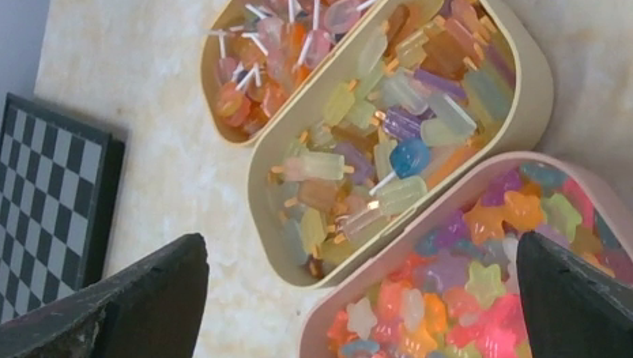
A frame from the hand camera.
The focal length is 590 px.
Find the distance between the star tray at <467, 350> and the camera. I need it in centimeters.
approximately 28.0 centimeters
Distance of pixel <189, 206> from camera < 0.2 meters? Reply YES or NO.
NO
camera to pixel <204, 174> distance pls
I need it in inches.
approximately 19.0 inches
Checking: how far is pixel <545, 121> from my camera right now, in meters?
approximately 0.261 meters
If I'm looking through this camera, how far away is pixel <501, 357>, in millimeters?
approximately 267 millimeters
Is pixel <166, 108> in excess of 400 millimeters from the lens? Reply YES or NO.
YES
